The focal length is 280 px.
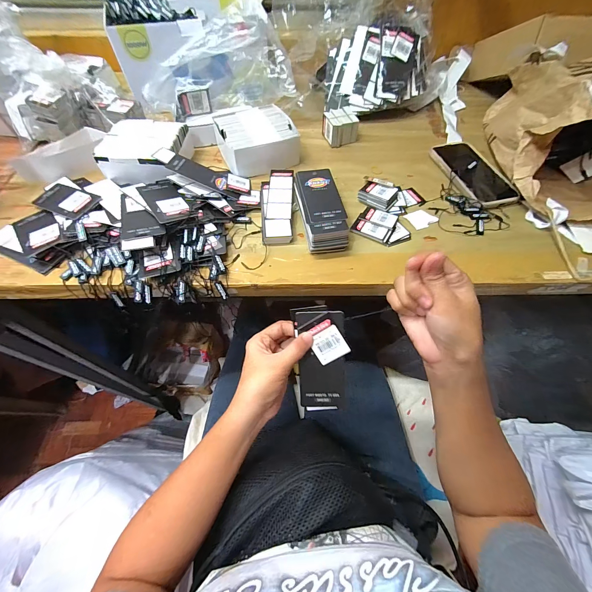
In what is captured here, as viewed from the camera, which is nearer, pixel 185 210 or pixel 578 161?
pixel 185 210

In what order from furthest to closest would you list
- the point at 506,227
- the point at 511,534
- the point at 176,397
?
1. the point at 176,397
2. the point at 506,227
3. the point at 511,534

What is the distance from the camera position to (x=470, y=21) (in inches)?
22.98

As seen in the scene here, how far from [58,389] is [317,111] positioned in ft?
4.161

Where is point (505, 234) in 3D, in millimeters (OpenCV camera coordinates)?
(304, -89, 403)

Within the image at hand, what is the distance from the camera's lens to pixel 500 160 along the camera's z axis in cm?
47.4

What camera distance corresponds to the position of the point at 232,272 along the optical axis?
35.9 centimetres

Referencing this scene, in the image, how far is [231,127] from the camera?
45.2 cm

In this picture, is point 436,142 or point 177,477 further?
point 436,142

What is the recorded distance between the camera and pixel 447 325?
233 mm

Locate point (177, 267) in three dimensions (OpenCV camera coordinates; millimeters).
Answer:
(-145, -35, 339)

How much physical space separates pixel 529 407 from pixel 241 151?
0.927 meters

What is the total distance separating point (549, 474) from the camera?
487 millimetres

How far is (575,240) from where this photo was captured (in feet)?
1.288

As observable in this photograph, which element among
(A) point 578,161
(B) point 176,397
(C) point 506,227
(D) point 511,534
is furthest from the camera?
(B) point 176,397

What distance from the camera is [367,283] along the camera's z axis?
0.357m

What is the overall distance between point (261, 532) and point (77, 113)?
65.8 cm

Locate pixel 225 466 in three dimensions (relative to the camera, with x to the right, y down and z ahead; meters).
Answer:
(-0.069, 0.167, 0.271)

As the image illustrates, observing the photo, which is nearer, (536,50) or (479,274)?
(479,274)

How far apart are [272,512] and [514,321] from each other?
82.6 centimetres

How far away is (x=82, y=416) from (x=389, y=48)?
1.457 meters

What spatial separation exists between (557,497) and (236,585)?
58.2 centimetres

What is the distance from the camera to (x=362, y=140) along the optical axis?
52.8 centimetres
